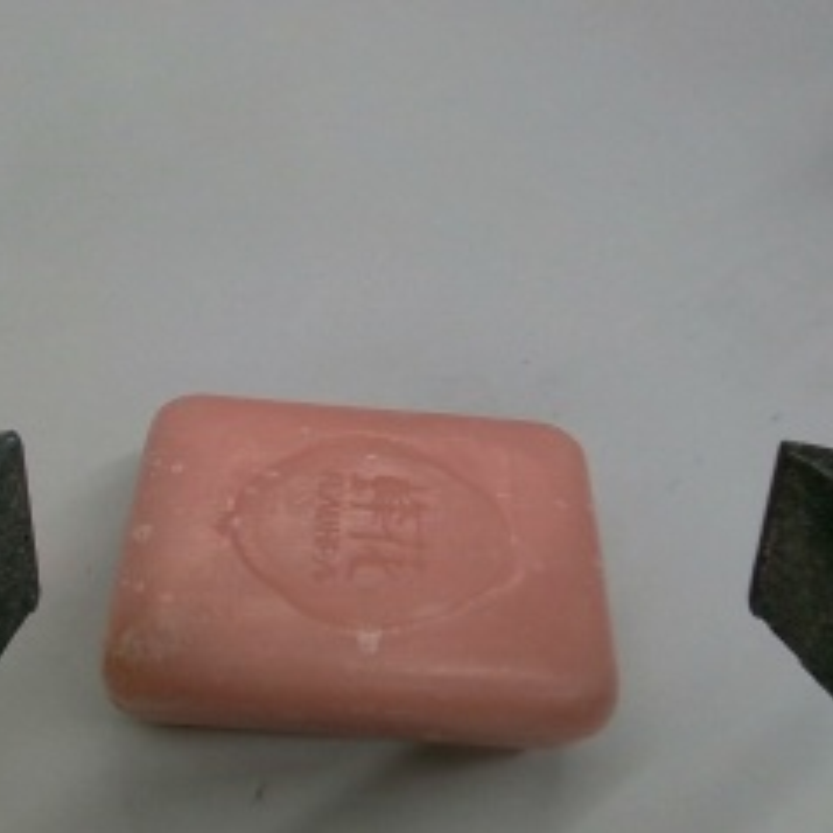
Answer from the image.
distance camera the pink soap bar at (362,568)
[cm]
Around 11.4 centimetres.
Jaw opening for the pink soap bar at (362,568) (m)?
Around 0.051 metres.
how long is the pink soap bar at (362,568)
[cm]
Around 7.3 centimetres.
